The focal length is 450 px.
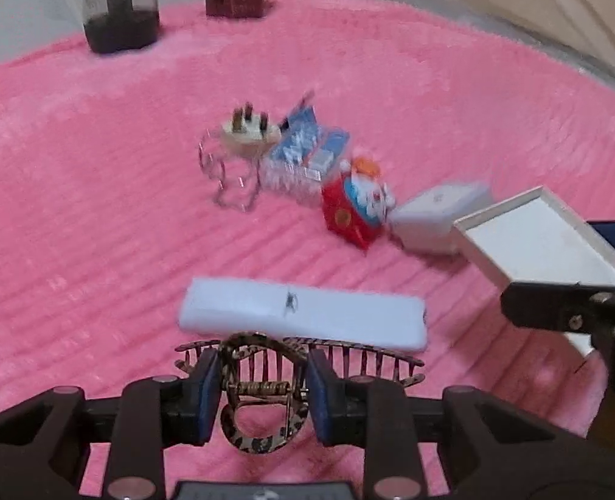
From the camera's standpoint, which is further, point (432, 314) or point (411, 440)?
point (432, 314)

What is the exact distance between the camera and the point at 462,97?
54.8 cm

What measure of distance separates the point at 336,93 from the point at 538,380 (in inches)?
15.39

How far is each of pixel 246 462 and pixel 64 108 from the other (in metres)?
0.444

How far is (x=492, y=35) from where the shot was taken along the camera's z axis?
80.6 cm

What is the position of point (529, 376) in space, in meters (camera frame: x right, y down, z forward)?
(0.134, 0.074, 0.242)

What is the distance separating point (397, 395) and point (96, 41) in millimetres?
703

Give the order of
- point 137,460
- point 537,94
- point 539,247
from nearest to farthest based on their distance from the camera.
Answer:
point 137,460 → point 539,247 → point 537,94

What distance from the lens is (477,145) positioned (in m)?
0.450

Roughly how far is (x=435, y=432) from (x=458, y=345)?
173 millimetres

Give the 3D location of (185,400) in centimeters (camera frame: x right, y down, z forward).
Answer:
(-2.9, 3.7, 10.4)

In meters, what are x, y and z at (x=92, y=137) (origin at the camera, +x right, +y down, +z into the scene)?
(-0.211, -0.112, 0.404)

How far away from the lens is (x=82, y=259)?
28.8cm

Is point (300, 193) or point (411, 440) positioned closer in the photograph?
point (411, 440)

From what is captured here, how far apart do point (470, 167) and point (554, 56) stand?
28.16 inches

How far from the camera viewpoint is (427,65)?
0.623m

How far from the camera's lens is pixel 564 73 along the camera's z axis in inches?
27.68

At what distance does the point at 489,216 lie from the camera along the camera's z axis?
8.50 inches

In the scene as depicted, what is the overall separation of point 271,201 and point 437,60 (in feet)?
1.501

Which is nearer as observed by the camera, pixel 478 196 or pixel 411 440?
pixel 411 440

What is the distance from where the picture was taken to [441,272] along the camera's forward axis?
11.93 inches

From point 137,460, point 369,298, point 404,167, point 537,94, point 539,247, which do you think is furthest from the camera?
point 537,94

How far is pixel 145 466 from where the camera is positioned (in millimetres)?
65
